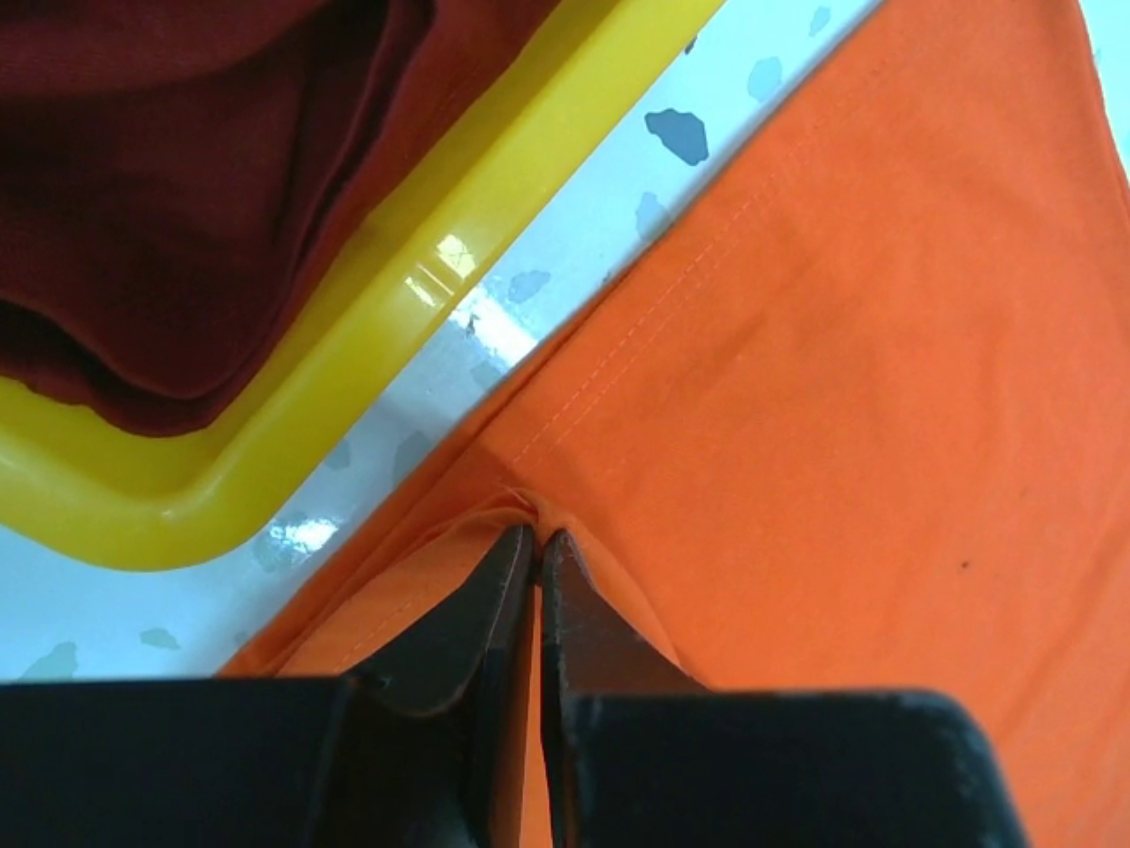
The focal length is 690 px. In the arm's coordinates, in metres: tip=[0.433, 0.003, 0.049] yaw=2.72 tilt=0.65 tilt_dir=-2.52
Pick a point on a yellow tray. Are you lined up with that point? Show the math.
Yellow tray: at (115, 499)
Where the gripper would land if it went straight down: (493, 486)
Gap right in the image ≈ -0.069 m
Gap up in the image ≈ 0.029 m
Image right, in the arm's axes = (cos(yaw), sin(yaw)) = (cos(2.72), sin(2.72)) = (-0.912, 0.409)
Image up, in the arm's axes = (-sin(yaw), cos(yaw)) = (-0.409, -0.912)
Move = gap right * image right + gap up * image up = -0.069 * (-0.912, 0.409) + 0.029 * (-0.409, -0.912) = (0.051, -0.055) m
New position = tip + move = (0.433, 0.003) + (0.051, -0.055) = (0.484, -0.052) m
Distance to move = sqrt(0.051^2 + (-0.055)^2) = 0.075 m
Lined up (within 0.02 m)? 0.075 >= 0.02, so no
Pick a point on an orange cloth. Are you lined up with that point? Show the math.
Orange cloth: at (830, 440)
Where the gripper would land if it went straight down: (493, 486)
Gap right in the image ≈ 0.112 m
Gap up in the image ≈ 0.000 m
Image right, in the arm's axes = (cos(yaw), sin(yaw)) = (cos(2.72), sin(2.72)) = (-0.912, 0.409)
Image up, in the arm's axes = (-sin(yaw), cos(yaw)) = (-0.409, -0.912)
Move = gap right * image right + gap up * image up = 0.112 * (-0.912, 0.409) + 0.000 * (-0.409, -0.912) = (-0.102, 0.046) m
New position = tip + move = (0.433, 0.003) + (-0.102, 0.046) = (0.331, 0.049) m
Distance to move = sqrt((-0.102)^2 + 0.046^2) = 0.112 m
Lined up (within 0.02 m)? 0.112 >= 0.02, so no
